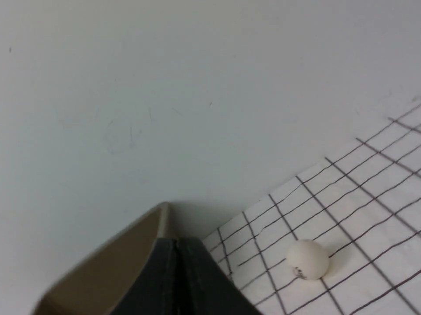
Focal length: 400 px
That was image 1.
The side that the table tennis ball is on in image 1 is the right.
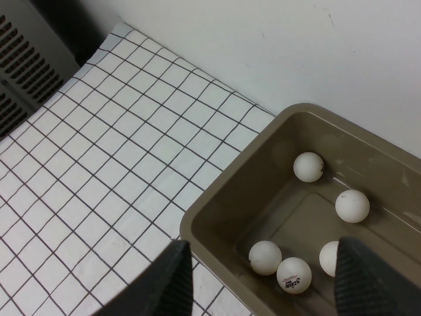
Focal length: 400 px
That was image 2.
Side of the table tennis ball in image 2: right.
